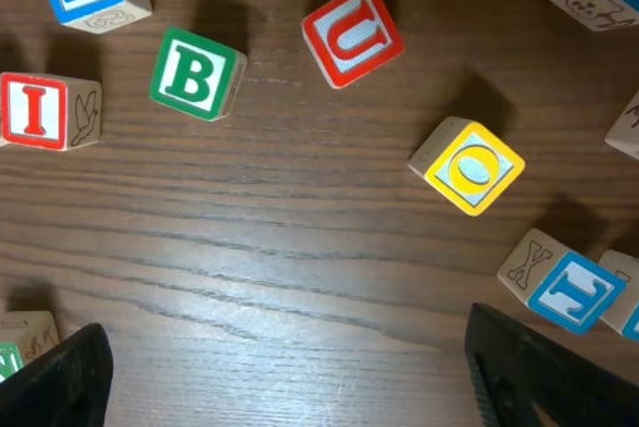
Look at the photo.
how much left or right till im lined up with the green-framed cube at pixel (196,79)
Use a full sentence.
The left/right displacement of the green-framed cube at pixel (196,79) relative to the tool tip is 1.2 inches left.
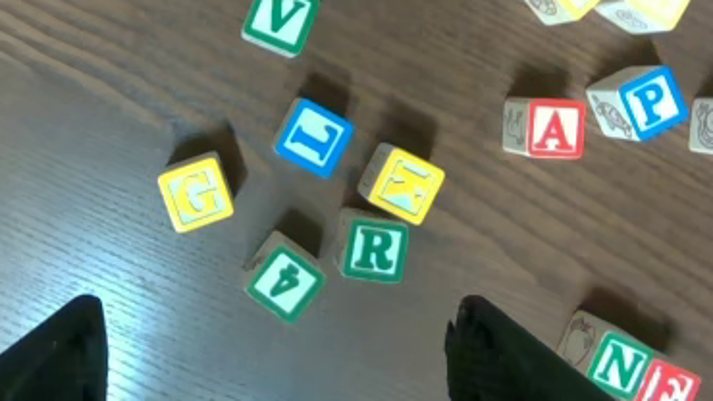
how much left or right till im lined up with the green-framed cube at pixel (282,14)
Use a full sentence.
The left/right displacement of the green-framed cube at pixel (282,14) relative to the tool tip is 0.2 inches right.
